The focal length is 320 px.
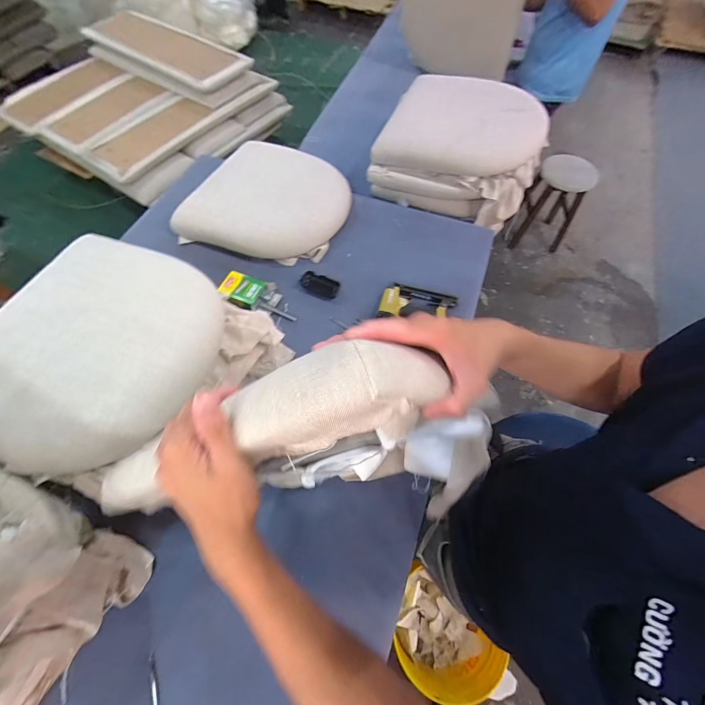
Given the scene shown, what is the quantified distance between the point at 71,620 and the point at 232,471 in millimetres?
514

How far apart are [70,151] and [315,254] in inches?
80.02

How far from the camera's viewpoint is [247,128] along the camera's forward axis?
212.2 cm

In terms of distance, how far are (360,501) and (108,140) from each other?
2.40 m

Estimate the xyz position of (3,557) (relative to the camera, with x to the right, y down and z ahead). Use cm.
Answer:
(-47.3, 27.8, 43.9)

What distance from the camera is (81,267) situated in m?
0.65

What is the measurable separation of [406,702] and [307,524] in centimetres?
38.5

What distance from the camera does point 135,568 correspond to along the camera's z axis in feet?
1.98

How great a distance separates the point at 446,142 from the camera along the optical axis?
0.87 m

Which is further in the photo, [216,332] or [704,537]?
[216,332]

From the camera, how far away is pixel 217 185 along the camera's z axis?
0.93 m

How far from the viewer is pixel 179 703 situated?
1.723ft

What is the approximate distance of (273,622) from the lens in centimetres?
25.1

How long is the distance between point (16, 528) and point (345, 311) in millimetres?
734

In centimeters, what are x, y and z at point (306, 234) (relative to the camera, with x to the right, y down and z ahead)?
(-13.4, -34.2, 93.8)

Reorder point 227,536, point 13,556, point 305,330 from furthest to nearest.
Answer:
1. point 305,330
2. point 13,556
3. point 227,536

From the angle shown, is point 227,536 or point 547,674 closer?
point 227,536

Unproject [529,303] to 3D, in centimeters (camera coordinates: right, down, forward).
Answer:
(94.0, -26.1, 172.2)

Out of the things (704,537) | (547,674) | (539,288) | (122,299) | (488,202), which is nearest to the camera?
(704,537)

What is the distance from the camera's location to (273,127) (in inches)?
89.84

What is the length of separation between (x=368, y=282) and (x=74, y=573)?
0.84 m

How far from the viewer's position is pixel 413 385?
0.23 m

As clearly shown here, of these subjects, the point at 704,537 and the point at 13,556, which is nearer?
the point at 704,537
